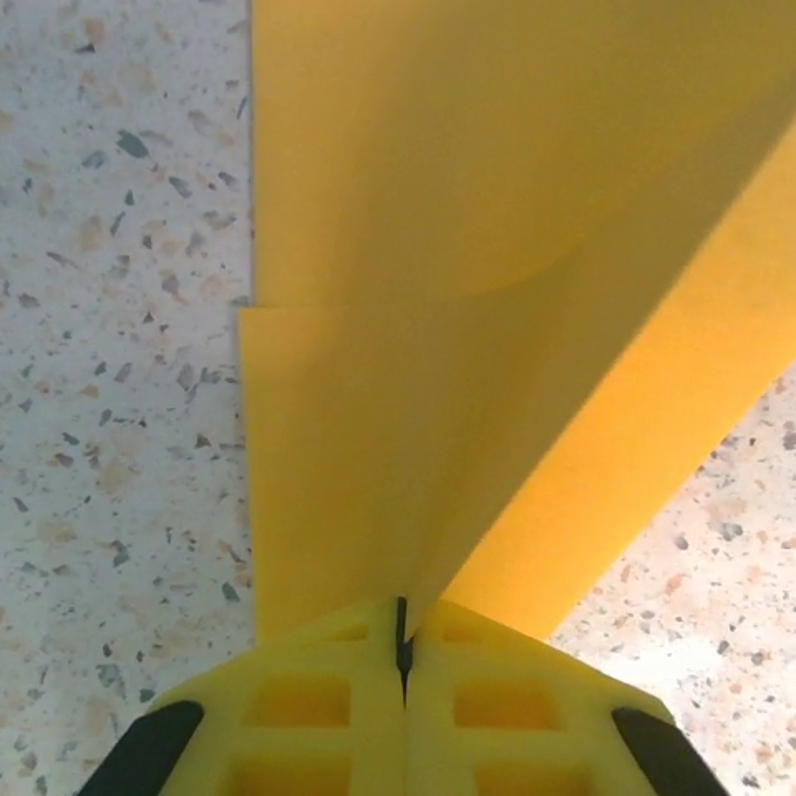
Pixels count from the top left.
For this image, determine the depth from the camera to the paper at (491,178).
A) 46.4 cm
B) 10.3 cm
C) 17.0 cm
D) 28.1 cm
B

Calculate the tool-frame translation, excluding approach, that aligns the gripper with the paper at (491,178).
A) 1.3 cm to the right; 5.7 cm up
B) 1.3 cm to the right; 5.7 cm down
A

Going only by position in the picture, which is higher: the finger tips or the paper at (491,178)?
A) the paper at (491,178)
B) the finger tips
A

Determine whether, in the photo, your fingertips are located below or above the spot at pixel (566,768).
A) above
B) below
A

